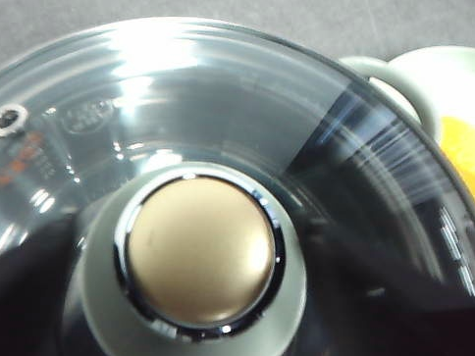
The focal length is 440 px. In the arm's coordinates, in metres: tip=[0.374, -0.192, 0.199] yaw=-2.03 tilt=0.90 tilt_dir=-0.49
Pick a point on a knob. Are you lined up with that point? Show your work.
Knob: at (201, 255)
Where the gripper would land if it went straight down: (188, 223)
Error right in the picture ≈ 0.000 m
Error up in the picture ≈ -0.023 m
Picture right, in the arm's axes = (cos(yaw), sin(yaw)) = (cos(-2.03), sin(-2.03)) = (-0.443, -0.896)
Picture up, in the arm's axes = (-sin(yaw), cos(yaw)) = (0.896, -0.443)
Move = error right × picture right + error up × picture up = 0.000 × (-0.443, -0.896) + (-0.023) × (0.896, -0.443) = (-0.021, 0.010) m
Target = tip + move = (0.374, -0.192) + (-0.021, 0.010) = (0.353, -0.182) m
Length of the move = √((-0.021)² + 0.010²) = 0.023 m
Lined up (within 0.02 m)? 0.023 ≥ 0.02, so no
